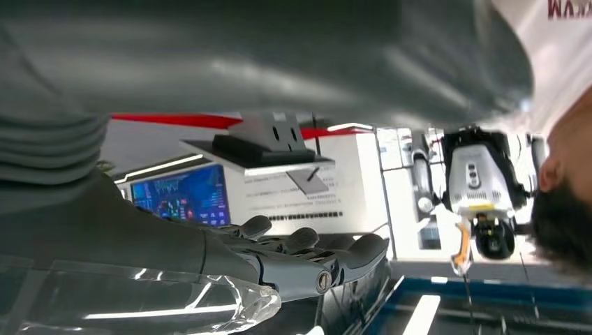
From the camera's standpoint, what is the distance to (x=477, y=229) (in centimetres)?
166.5

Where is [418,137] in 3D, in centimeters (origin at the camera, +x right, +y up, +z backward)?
(75.3, 20.4, -182.7)

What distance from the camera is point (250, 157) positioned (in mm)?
936

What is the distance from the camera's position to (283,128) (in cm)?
104.0

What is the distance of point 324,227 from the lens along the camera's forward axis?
404.6 cm

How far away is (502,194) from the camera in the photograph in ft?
4.933

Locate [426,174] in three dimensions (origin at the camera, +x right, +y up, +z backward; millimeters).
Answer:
(781, -21, -1784)

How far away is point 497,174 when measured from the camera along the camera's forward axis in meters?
1.515

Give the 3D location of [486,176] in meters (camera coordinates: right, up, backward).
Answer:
(0.989, -0.029, -1.542)

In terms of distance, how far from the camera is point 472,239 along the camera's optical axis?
168.5 centimetres

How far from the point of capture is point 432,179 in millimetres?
1819

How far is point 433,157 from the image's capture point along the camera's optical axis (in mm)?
1823
